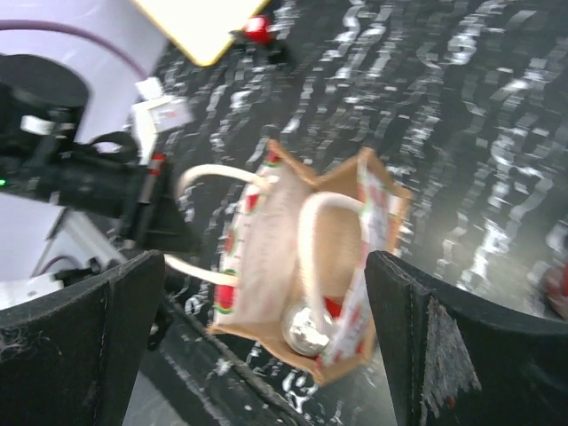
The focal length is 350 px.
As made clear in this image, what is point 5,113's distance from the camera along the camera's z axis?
244mm

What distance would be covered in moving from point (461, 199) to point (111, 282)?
0.411 metres

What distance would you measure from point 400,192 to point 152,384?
50.0 cm

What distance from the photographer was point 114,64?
0.699m

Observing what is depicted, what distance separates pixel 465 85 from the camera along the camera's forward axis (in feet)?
1.439

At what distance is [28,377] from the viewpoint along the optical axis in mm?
68

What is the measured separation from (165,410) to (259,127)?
48.1 centimetres

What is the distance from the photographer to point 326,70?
53.7 cm

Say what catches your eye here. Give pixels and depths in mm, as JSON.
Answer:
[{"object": "bag", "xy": [267, 231], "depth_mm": 423}]

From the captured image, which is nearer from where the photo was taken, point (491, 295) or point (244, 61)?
point (491, 295)

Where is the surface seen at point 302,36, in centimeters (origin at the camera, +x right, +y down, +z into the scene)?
(2.9, -29.5, 57.0)

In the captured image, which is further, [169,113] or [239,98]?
[239,98]

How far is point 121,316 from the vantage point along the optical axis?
0.107m

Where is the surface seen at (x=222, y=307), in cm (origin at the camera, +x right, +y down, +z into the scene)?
(-6.6, 9.7, 37.0)

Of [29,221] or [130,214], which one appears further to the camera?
[29,221]

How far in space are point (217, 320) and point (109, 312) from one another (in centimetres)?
27.4

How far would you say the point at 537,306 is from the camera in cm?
36.3

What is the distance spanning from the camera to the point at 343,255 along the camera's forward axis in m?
0.468
